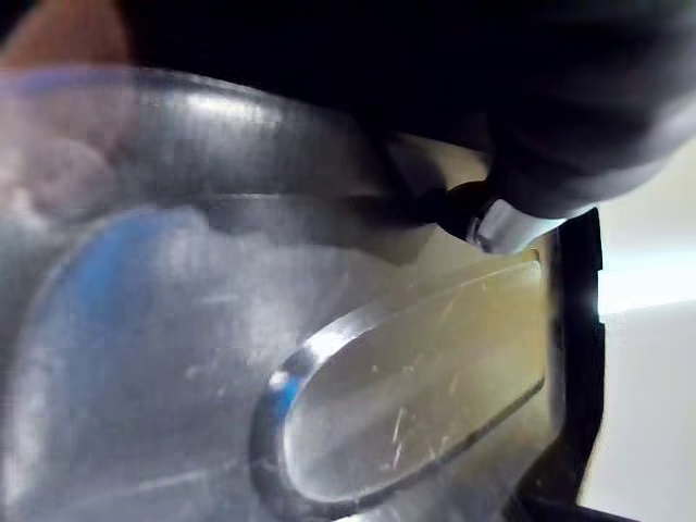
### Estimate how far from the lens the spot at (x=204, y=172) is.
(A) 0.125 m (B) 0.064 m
B

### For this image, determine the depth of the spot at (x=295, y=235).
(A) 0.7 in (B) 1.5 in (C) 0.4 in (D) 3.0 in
D

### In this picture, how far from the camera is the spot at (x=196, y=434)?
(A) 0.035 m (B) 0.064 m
B

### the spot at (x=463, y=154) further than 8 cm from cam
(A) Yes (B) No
A

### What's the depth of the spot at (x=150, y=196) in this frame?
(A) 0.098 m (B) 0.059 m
B

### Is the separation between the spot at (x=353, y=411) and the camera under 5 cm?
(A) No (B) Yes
A

